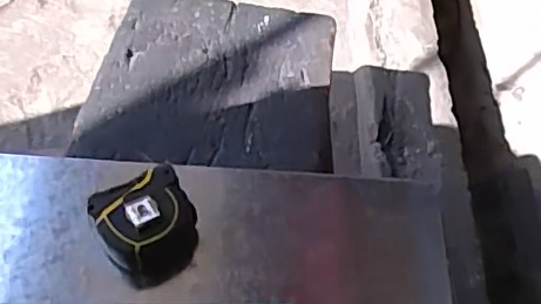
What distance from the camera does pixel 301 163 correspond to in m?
0.645

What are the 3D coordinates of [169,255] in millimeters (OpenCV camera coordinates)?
(-85, 87, 562)

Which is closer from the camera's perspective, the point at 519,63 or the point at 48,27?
the point at 48,27

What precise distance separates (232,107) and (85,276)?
230mm

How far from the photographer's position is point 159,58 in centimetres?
72.6

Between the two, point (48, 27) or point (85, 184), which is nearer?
point (85, 184)

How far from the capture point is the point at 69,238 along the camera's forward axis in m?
0.578

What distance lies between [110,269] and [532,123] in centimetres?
134.0

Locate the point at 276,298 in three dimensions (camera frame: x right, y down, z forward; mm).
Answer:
(5, 122, 552)

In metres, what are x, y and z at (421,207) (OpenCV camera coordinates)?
(0.140, 0.051, 0.602)

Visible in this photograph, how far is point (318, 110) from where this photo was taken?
691mm

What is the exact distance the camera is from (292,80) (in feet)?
2.367

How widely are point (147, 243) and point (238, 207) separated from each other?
0.102 metres

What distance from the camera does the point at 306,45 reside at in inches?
29.94

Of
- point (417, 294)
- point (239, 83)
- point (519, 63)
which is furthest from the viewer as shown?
point (519, 63)

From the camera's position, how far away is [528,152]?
1571mm

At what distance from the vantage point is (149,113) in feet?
2.247

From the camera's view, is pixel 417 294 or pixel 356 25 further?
pixel 356 25

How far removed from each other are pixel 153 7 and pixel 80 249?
0.325m

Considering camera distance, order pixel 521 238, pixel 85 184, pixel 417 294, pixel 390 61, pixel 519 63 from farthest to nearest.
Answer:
pixel 519 63 > pixel 521 238 > pixel 390 61 > pixel 85 184 > pixel 417 294

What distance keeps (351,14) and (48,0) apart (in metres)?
0.651

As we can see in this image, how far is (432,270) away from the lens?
22.40 inches

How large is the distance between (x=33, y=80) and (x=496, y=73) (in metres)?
1.168
